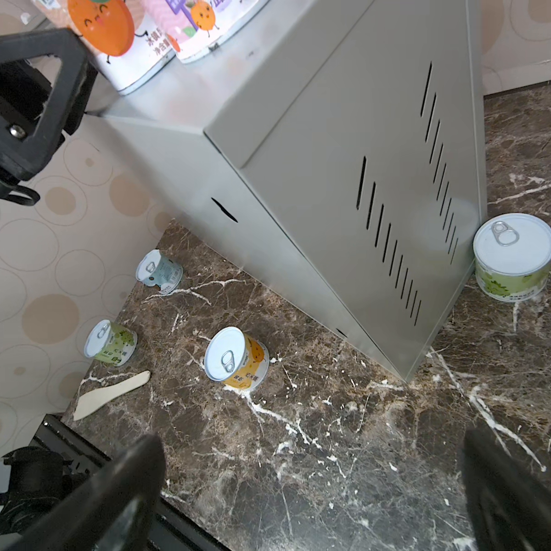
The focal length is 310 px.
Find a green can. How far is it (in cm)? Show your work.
Location: (515, 242)
Edges: (514, 213), (514, 301)
Size in pixels = 301 - 213 = 88 px
True size ≈ 9.4 cm
Depth = focal length * true size / size in pixels = 310 * 9.4 / 88 = 33.1 cm
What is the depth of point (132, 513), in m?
0.08
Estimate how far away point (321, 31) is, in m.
0.13
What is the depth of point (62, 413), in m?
0.70
